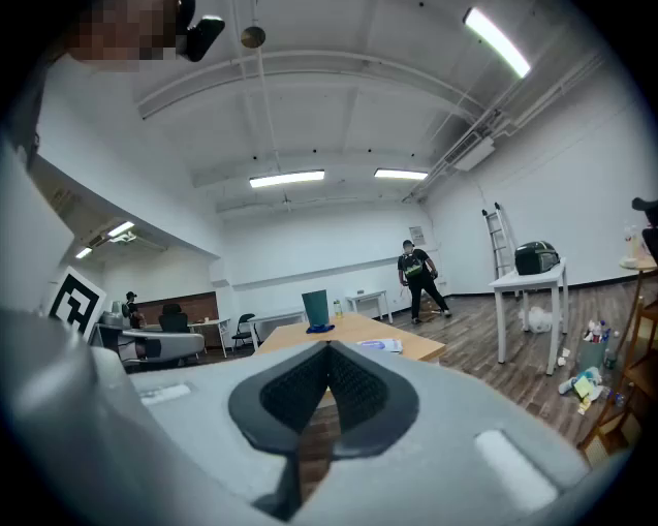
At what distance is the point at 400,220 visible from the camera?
13.347ft

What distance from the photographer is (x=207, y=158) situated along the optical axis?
1.929 m

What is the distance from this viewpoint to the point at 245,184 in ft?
8.890

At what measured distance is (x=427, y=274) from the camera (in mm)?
2544

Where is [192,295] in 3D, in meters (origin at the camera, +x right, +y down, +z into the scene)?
(-3.249, 0.760, 2.982)

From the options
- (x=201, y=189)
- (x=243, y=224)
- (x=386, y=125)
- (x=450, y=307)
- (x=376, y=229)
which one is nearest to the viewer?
(x=386, y=125)

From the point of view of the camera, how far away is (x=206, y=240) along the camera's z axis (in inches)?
102.07

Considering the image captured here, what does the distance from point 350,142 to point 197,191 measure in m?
3.013

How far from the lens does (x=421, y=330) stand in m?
2.239

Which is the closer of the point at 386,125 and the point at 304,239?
the point at 386,125

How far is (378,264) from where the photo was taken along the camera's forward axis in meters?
3.826

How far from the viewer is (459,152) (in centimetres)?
207.0

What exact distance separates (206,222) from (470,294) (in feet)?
20.430

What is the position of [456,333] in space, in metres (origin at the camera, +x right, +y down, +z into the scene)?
(1.783, 0.988, 1.711)

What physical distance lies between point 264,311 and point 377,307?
260.9cm

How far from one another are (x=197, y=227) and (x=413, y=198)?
5473 mm

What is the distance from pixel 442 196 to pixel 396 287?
9.319 ft

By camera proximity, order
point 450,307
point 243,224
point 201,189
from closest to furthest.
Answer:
point 201,189 → point 450,307 → point 243,224

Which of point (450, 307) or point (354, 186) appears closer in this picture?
point (450, 307)

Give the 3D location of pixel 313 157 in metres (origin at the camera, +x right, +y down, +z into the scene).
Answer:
(-0.290, -1.952, 2.556)

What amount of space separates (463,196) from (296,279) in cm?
448.0

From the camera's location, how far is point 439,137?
2.294 meters

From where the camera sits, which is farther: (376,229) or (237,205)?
(376,229)
